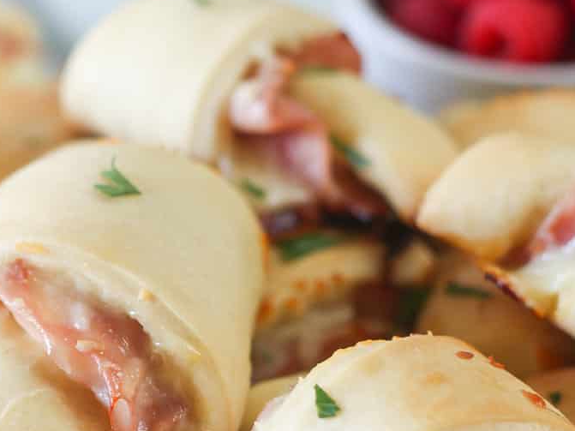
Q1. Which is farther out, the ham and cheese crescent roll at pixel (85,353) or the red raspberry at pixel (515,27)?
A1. red raspberry

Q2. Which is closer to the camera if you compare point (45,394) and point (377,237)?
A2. point (45,394)

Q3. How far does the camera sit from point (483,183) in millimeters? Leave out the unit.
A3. 432

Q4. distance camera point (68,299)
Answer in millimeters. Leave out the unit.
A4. 408

